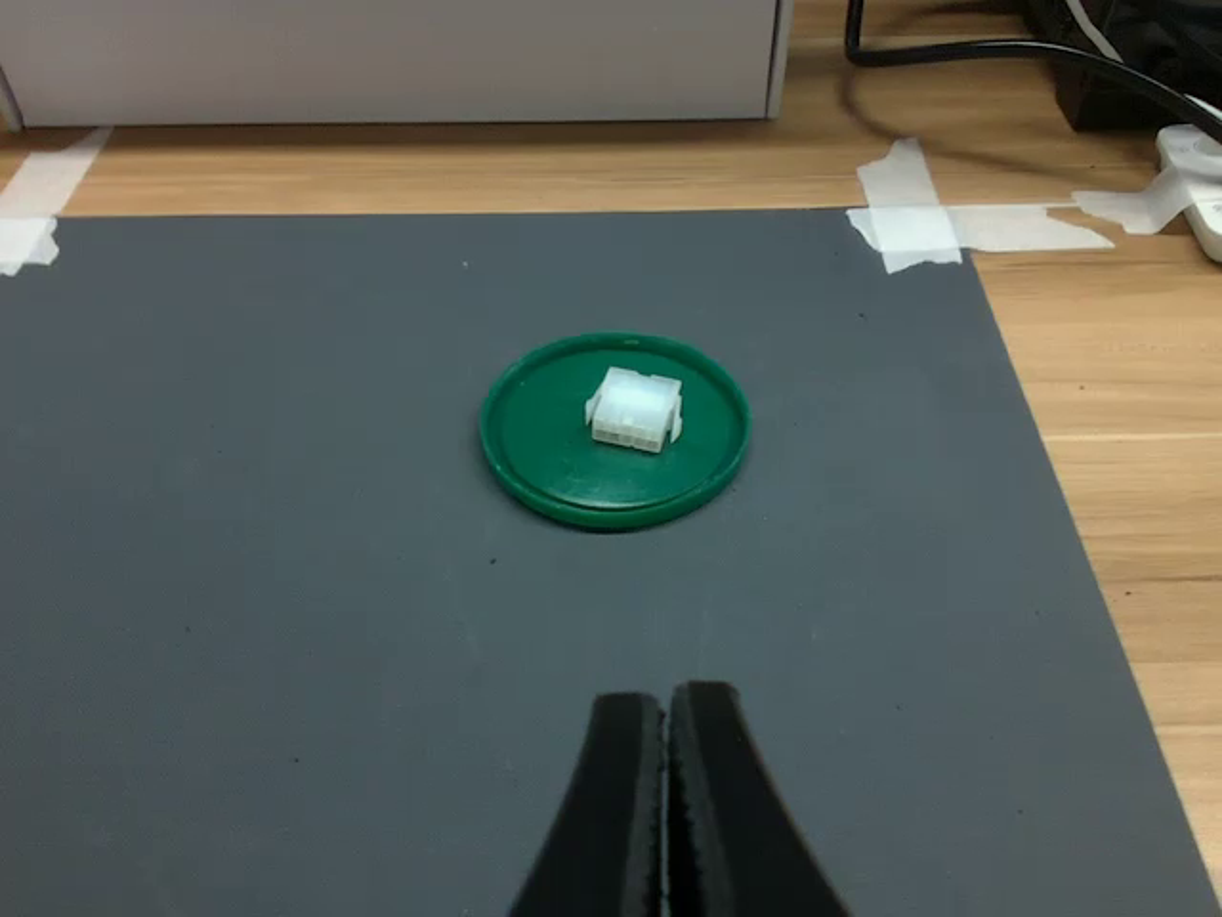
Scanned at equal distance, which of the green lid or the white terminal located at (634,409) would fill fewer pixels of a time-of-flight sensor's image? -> the white terminal
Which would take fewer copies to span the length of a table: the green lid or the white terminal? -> the green lid
